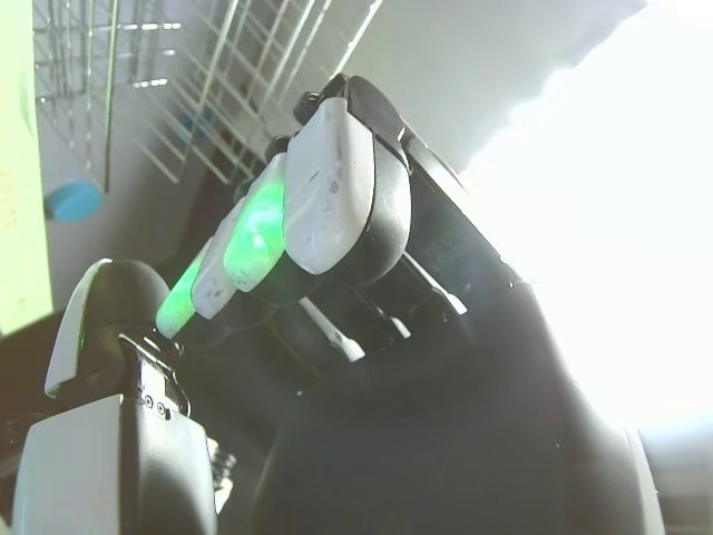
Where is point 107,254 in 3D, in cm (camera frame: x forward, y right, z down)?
(57.4, -43.1, -3.6)

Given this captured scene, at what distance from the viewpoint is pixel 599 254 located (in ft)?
1.469

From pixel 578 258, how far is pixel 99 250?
0.690 metres

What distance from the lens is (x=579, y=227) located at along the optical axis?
0.433 m

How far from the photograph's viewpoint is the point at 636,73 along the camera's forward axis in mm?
319

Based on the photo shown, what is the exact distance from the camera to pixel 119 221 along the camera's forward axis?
1.740 feet

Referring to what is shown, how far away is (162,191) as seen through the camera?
21.35 inches

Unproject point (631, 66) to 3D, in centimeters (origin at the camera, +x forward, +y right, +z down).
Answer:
(31.8, 22.7, -18.9)

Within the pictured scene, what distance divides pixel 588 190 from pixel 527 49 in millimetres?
163

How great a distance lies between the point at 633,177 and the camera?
14.84 inches

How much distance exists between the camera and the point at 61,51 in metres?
0.261

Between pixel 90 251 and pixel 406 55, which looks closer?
pixel 406 55

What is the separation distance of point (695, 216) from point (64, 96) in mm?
615

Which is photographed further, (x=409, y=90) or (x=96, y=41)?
(x=409, y=90)

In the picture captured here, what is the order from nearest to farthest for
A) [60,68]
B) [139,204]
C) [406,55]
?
[60,68], [406,55], [139,204]

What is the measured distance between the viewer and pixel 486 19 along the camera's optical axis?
0.335 metres

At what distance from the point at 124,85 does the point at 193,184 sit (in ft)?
0.881

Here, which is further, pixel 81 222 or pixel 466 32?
pixel 81 222

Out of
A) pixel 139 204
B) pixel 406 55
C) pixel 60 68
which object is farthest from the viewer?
pixel 139 204

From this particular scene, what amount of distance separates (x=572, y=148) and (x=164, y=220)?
620 mm

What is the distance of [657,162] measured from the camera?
36.0 centimetres

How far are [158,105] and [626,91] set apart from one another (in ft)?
1.546

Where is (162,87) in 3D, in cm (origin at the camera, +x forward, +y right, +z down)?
(36.9, -22.1, -19.6)
